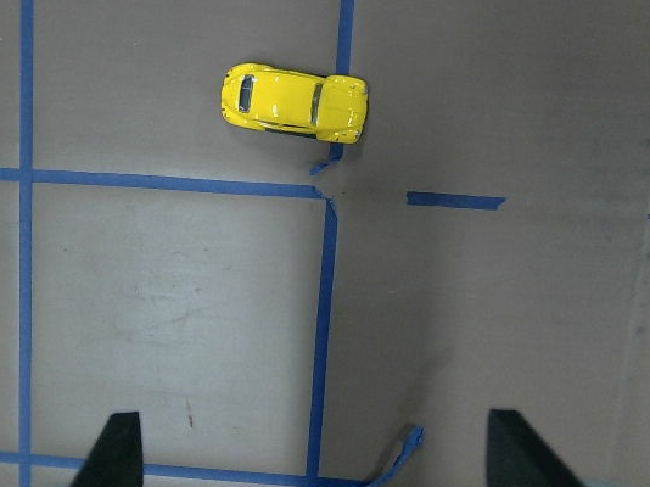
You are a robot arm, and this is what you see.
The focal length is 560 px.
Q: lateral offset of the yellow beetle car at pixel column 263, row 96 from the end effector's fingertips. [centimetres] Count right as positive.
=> -1.9
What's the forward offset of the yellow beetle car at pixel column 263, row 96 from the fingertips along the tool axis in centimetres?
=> 24.5
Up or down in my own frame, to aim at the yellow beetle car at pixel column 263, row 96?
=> up
